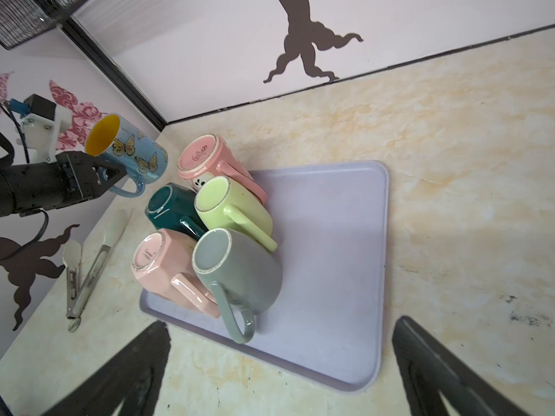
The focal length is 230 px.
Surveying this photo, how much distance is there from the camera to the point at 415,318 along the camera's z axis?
239mm

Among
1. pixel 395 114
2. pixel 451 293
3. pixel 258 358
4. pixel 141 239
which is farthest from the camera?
pixel 141 239

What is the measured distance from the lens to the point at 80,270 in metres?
0.564

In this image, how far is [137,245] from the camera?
0.521 metres

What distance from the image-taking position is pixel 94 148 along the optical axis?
1.444ft

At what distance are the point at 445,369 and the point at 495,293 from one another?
0.725ft

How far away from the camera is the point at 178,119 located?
2.731ft

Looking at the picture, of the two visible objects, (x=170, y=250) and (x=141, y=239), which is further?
(x=141, y=239)

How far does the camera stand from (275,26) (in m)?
0.506

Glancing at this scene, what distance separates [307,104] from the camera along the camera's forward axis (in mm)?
524

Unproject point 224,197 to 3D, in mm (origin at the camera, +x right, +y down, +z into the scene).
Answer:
(-67, -13, 300)

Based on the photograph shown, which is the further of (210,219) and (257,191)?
(257,191)

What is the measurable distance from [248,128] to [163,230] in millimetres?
353

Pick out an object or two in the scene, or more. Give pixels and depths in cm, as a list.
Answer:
- blue butterfly mug (129, 151): 43.0 cm
- tray (335, 234): 32.3 cm

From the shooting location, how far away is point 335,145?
1.373 feet

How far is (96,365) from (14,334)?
403 mm

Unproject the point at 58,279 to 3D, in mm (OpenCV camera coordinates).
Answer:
(-538, 165, 587)

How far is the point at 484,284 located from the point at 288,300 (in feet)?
0.687
